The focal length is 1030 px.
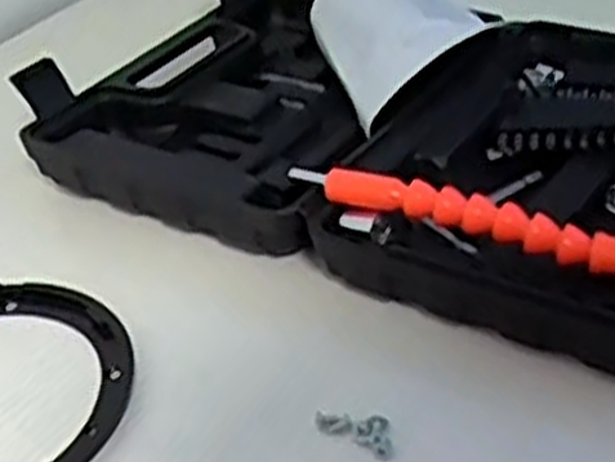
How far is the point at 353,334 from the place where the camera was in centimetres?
41.5

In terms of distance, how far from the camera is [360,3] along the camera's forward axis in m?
0.532

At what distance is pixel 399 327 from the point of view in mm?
417

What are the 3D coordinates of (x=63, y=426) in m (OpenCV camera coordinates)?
(-0.092, 0.074, 0.394)

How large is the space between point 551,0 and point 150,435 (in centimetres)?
71.9

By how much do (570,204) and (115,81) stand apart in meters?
0.248

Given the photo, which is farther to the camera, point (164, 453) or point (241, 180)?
point (241, 180)

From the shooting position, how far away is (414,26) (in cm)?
49.9

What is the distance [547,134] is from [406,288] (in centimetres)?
11.2

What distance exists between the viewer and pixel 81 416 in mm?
397

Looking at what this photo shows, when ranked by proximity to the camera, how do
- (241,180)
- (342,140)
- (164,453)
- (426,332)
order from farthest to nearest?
(342,140) > (241,180) > (426,332) > (164,453)

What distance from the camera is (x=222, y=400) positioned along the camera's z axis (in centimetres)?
39.4

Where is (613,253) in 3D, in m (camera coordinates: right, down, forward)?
(0.116, 0.008, 0.388)

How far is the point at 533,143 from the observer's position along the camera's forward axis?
471 mm

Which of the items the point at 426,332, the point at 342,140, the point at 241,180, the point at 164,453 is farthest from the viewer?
the point at 342,140

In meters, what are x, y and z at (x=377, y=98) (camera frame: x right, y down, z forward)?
(0.033, -0.062, 0.490)

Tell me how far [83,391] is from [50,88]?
0.195 m

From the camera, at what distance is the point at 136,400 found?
0.402 metres

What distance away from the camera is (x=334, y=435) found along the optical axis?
375 mm

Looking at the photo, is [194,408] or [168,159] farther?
[168,159]

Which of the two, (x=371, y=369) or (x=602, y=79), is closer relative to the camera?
(x=371, y=369)

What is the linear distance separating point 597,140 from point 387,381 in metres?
0.156

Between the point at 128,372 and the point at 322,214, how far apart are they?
102 millimetres
